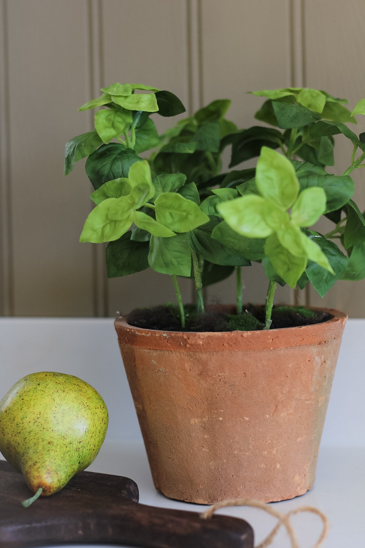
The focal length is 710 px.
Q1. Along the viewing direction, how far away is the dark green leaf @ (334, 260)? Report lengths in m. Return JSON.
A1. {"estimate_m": 0.524}

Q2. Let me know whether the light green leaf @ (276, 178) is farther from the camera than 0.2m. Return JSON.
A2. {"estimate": true}

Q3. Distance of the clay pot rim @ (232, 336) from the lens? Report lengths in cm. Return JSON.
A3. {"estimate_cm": 51.4}

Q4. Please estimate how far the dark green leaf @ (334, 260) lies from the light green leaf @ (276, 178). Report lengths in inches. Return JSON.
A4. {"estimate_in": 4.3}

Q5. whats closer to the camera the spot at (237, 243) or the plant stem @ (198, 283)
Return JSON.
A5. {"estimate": "spot at (237, 243)"}

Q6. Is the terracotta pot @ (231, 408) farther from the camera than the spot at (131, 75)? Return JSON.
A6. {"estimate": false}

